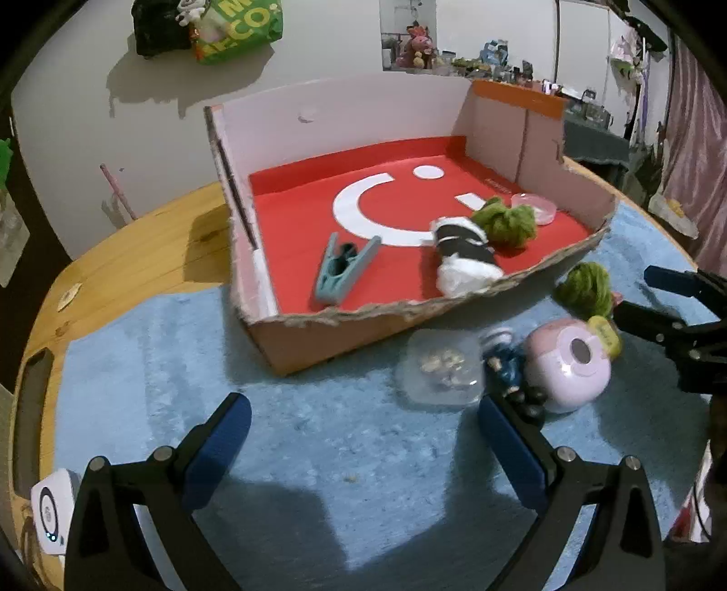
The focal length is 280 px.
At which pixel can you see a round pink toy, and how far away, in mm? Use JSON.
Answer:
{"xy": [570, 364], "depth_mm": 96}

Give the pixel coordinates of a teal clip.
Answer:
[343,271]

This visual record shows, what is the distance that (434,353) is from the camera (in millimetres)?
127

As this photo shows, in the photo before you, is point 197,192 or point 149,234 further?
point 197,192

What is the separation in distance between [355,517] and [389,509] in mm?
13

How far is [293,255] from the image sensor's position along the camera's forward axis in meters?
0.181

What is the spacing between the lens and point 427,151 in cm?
27.0

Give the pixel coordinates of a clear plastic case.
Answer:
(443, 371)

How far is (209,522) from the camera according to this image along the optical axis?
0.081m

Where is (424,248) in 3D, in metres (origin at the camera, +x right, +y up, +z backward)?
(0.039, 0.041, -0.175)

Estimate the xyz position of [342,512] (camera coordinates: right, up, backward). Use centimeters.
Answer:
(-0.8, -7.8, -8.8)

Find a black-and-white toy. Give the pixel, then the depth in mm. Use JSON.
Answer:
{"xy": [464, 255], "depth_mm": 128}

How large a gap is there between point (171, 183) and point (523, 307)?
4.098ft

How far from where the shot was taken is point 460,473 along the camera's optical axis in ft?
0.308

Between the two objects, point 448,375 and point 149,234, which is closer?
point 448,375

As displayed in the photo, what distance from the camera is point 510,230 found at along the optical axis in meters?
0.155

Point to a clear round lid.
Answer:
(538, 206)

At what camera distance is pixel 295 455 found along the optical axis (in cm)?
10.3

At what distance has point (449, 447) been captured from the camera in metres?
0.102

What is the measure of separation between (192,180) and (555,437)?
1.276 metres

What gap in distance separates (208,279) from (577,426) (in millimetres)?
248

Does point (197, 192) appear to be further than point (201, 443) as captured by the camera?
Yes
